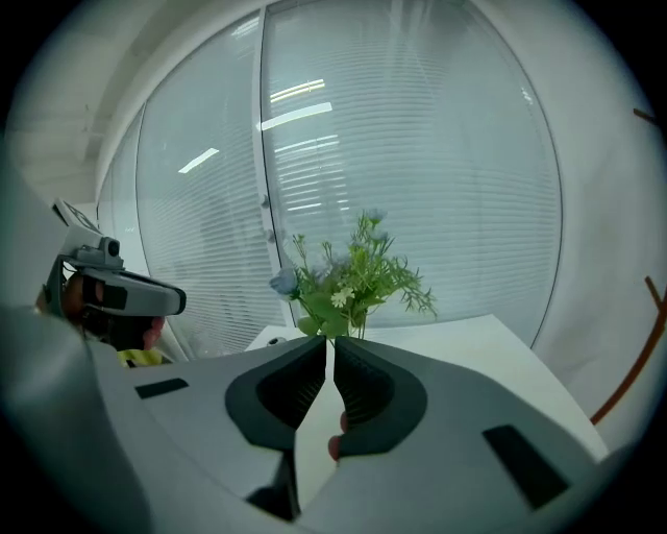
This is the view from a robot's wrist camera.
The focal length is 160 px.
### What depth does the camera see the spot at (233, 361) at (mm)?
61

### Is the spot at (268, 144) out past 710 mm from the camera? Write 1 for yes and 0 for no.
0

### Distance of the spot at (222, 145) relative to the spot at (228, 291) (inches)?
22.1

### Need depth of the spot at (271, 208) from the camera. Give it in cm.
44.2

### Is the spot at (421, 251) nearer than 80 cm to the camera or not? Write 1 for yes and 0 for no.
1

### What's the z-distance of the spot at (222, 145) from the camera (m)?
0.420

